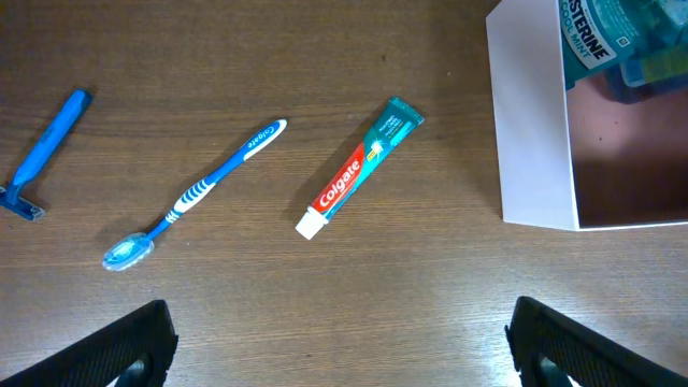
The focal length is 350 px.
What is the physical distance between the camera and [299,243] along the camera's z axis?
30.5 centimetres

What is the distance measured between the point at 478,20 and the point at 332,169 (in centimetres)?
19.3

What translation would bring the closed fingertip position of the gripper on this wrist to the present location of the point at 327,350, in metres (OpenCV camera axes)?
(-0.014, 0.104, 0.211)

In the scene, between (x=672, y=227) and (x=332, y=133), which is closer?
(x=332, y=133)

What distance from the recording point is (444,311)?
1.029 ft

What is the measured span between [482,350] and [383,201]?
0.538ft

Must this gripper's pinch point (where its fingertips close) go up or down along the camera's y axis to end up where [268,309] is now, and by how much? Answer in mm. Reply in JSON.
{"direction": "down", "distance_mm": 66}

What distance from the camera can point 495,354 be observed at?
31.7 cm

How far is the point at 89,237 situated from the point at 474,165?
1.118ft

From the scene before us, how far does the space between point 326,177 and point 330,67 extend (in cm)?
9.8

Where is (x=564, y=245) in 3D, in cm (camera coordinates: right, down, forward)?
(20.5, 4.8, 32.3)

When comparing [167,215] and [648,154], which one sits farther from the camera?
[648,154]

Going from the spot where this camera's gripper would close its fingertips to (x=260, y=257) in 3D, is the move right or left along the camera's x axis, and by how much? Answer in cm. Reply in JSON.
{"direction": "left", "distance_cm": 7.2}

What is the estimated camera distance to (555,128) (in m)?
0.236

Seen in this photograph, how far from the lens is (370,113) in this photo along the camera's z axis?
311mm

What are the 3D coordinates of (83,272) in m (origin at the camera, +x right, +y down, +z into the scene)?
(-0.221, 0.066, 0.292)

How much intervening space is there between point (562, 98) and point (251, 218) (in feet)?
0.824

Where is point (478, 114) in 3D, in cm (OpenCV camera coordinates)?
(12.3, -7.3, 31.9)

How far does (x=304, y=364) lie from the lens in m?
0.304

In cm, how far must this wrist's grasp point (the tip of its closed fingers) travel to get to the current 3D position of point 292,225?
21.4

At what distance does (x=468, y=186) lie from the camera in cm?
31.7

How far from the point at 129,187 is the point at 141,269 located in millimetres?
70

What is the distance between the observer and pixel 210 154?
0.986 ft

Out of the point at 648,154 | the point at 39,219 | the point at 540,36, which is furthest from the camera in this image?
the point at 648,154

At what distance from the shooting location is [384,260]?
31.0cm

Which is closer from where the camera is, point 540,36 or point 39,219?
point 540,36

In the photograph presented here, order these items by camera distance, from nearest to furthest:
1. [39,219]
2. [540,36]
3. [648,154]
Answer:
[540,36] → [39,219] → [648,154]
